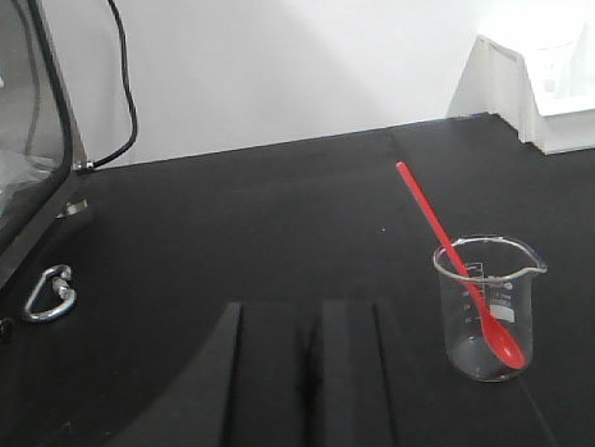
At what distance from the camera does point (561, 136) appear? Use millimetres.
697 millimeters
Can you tell if point (466, 320) is more than 200 millimeters away from the camera? (yes/no)
Yes
Can you tell me which is farther away, point (265, 351) or point (101, 51)?
Point (101, 51)
please estimate depth for point (133, 150)
Use millimetres.
921 millimeters
how far away is point (466, 320) from point (193, 55)
Use millimetres.
619 millimeters
What's the depth of point (284, 48) in this frame? Use millimetres.
863 millimeters
What's the distance to point (193, 55) from the camera position? Use millimetres.
866 millimeters
Tell me the distance between point (284, 48) and point (101, 51). Use millimetres.
250 millimeters
